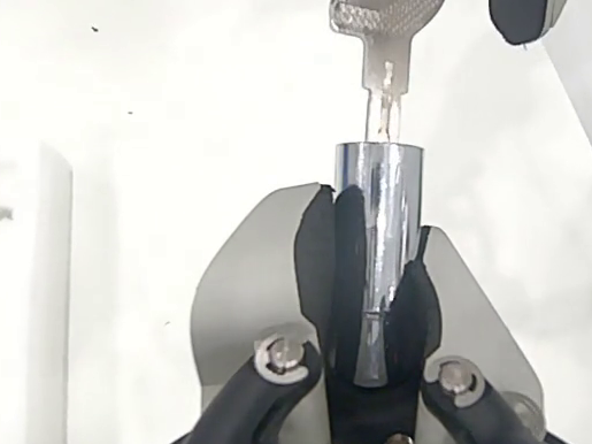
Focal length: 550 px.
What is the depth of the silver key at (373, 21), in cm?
11.8
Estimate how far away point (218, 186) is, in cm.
40.6
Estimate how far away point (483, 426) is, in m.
0.08
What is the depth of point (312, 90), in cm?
43.6
